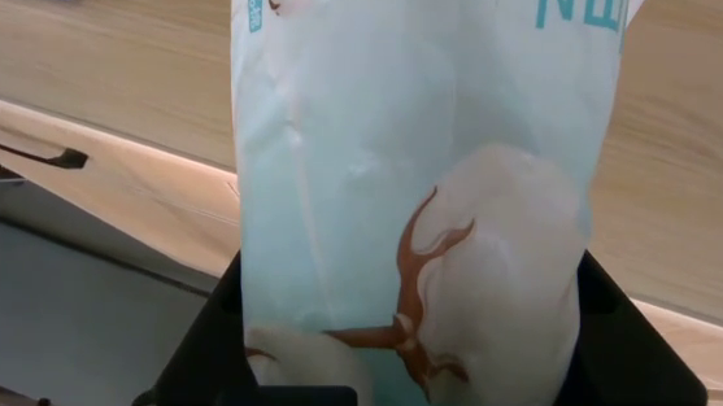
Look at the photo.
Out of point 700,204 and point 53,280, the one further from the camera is point 53,280.
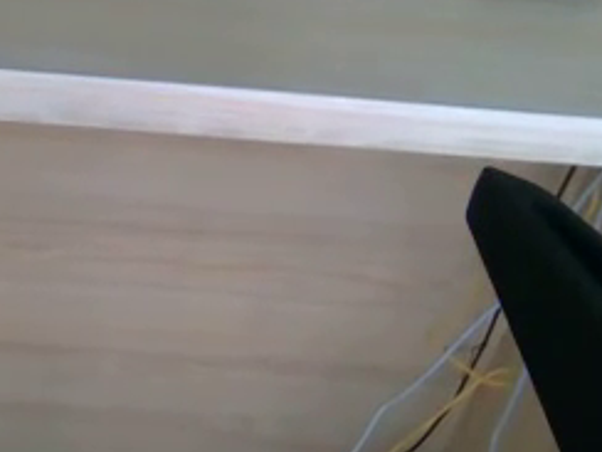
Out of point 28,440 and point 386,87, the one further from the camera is point 28,440.
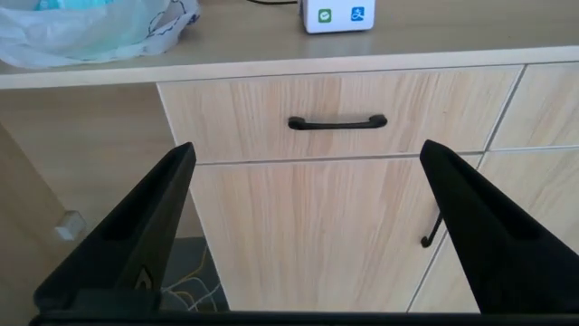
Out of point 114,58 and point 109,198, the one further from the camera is point 109,198.
